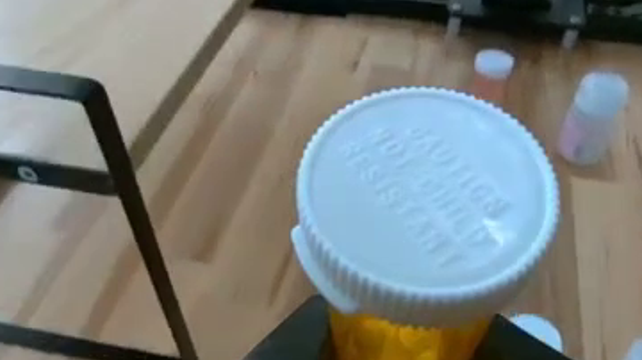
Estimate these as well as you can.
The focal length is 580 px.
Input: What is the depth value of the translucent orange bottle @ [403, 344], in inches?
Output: Roughly 2.8 in from the viewpoint.
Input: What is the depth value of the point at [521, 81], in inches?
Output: Roughly 19.4 in from the viewpoint.
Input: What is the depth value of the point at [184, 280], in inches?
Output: Roughly 13.6 in from the viewpoint.
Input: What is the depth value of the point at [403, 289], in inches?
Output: Roughly 2.2 in from the viewpoint.
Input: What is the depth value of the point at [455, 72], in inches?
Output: Roughly 20.0 in from the viewpoint.
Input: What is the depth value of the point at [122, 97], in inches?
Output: Roughly 9.2 in from the viewpoint.
